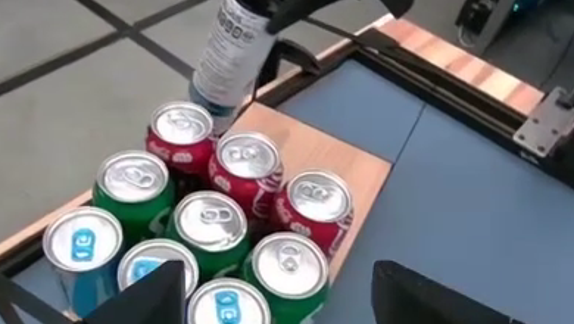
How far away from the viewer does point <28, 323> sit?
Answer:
Around 13.8 in.
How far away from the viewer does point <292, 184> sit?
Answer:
Around 15.3 in.
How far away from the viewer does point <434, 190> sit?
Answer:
Around 26.0 in.
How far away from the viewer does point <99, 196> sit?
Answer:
Around 13.8 in.
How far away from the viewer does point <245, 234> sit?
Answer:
Around 13.5 in.
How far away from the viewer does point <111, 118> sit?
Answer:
Around 66.6 in.
